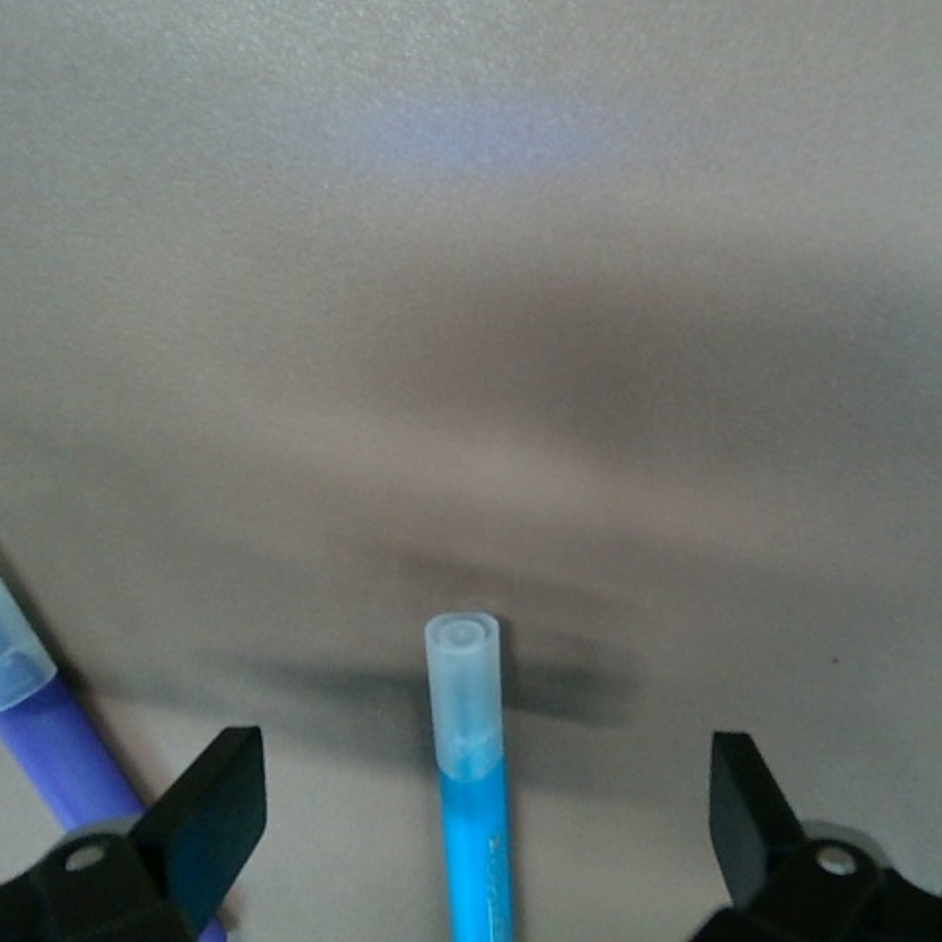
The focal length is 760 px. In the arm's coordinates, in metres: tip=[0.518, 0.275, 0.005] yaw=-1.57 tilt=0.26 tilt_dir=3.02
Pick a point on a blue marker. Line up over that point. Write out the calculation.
Blue marker: at (475, 825)
Where the gripper would land: (497, 741)
Gap right in the image ≈ -0.006 m
Gap up in the image ≈ -0.023 m
Image right, in the arm's axes = (cos(yaw), sin(yaw)) = (cos(-1.57), sin(-1.57)) = (0.001, -1.000)
Image up, in the arm's axes = (-sin(yaw), cos(yaw)) = (1.000, 0.001)
Move = gap right · image right + gap up · image up = -0.006 · (0.001, -1.000) + (-0.023) · (1.000, 0.001) = (-0.023, 0.006) m
Goal = tip + move = (0.518, 0.275) + (-0.023, 0.006) = (0.495, 0.281) m
Length of the move = √((-0.023)² + 0.006²) = 0.024 m
Lined up to begin with (within 0.02 m)? 0.024 ≥ 0.02, so no
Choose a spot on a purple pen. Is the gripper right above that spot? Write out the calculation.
Purple pen: at (14, 689)
Where the gripper would land: (497, 741)
Gap right in the image ≈ -0.104 m
Gap up in the image ≈ 0.014 m
Image right, in the arm's axes = (cos(yaw), sin(yaw)) = (cos(-1.57), sin(-1.57)) = (0.001, -1.000)
Image up, in the arm's axes = (-sin(yaw), cos(yaw)) = (1.000, 0.001)
Move = gap right · image right + gap up · image up = -0.104 · (0.001, -1.000) + 0.014 · (1.000, 0.001) = (0.014, 0.104) m
Goal = tip + move = (0.518, 0.275) + (0.014, 0.104) = (0.532, 0.379) m
Length of the move = √(0.014² + 0.104²) = 0.105 m
Lined up (within 0.02 m)? 0.105 ≥ 0.02, so no
